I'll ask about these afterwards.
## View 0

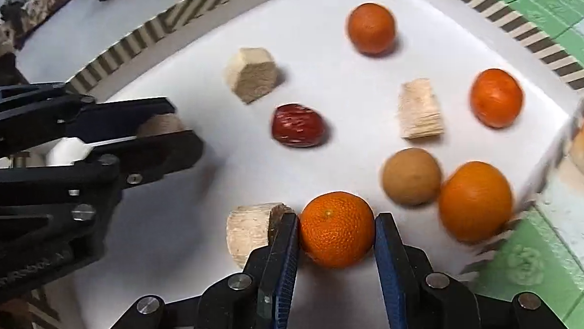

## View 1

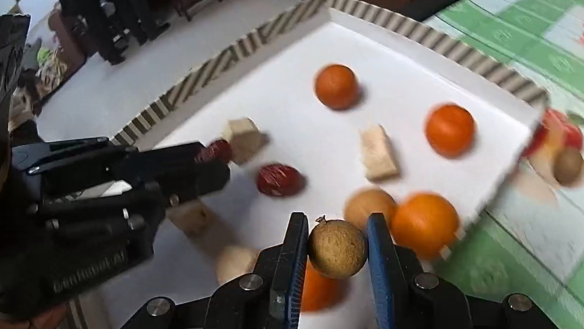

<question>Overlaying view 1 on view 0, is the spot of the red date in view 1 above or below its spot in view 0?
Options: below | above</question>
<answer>below</answer>
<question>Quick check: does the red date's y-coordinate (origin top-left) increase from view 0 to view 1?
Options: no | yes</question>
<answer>yes</answer>
